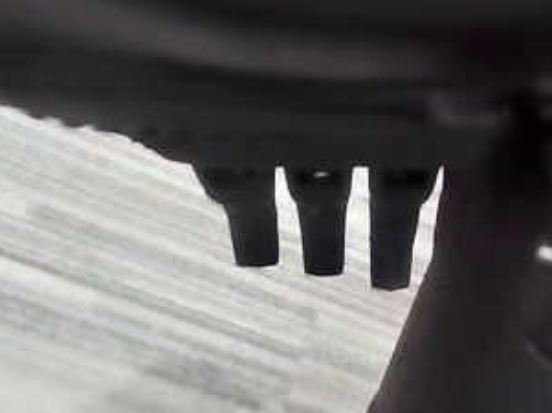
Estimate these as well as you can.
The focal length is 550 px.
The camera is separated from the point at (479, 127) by 6.2 centimetres.
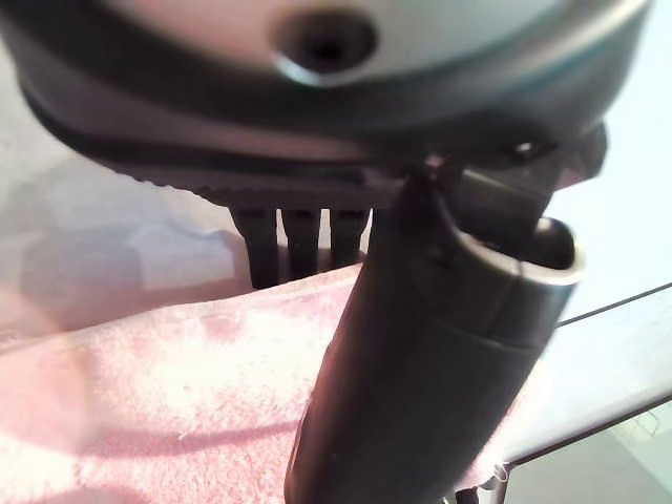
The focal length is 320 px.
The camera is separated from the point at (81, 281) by 17.8 centimetres.
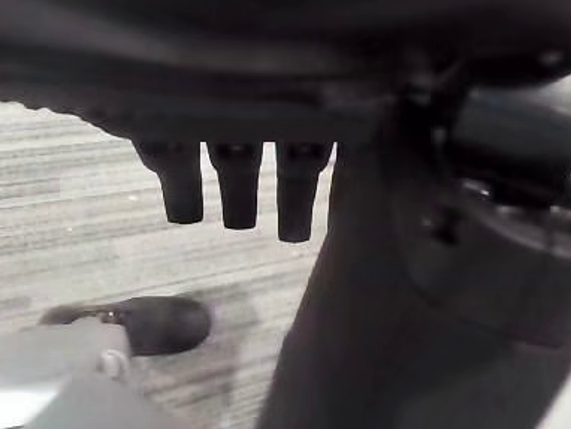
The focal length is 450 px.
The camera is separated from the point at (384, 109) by 6.3 centimetres.
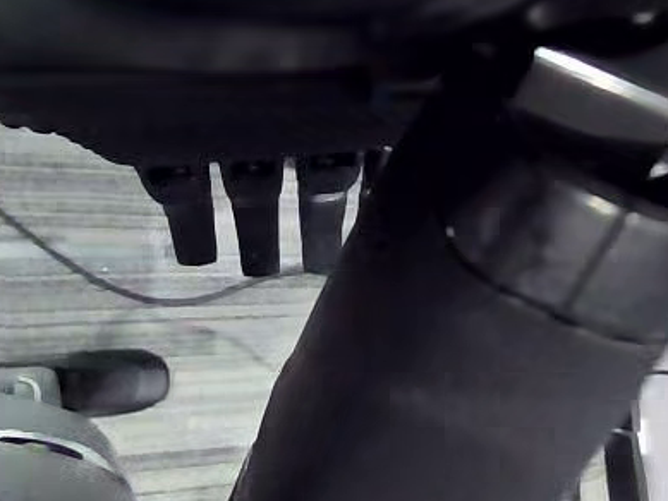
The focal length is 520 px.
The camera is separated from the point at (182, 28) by 6.0 centimetres.
